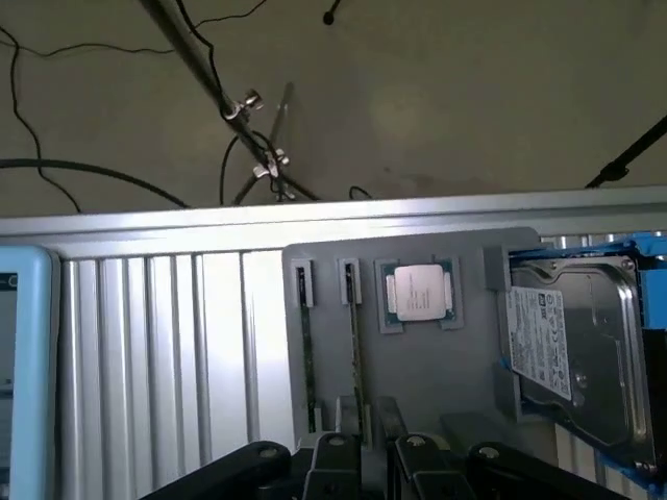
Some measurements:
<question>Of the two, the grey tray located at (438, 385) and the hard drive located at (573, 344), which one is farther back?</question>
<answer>the grey tray</answer>
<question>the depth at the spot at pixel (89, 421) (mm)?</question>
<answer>331mm</answer>
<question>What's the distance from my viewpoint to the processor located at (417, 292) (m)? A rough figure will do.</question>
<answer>0.31m</answer>
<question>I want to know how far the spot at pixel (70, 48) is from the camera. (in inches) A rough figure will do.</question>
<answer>48in</answer>
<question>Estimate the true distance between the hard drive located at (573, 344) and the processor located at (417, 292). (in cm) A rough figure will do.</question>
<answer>12cm</answer>
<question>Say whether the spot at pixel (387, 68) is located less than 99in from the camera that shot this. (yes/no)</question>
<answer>yes</answer>
